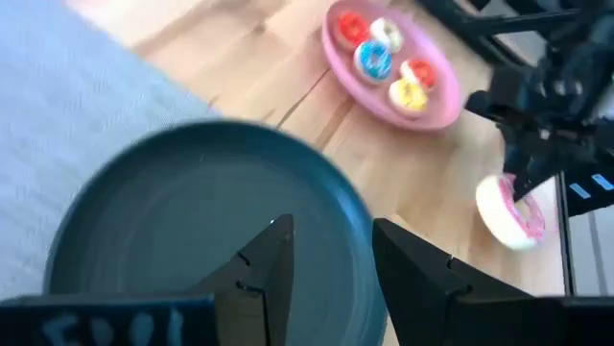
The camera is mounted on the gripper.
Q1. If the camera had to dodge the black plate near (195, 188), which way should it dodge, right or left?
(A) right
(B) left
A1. (A)

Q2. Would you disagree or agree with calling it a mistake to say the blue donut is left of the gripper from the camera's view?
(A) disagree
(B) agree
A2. (B)

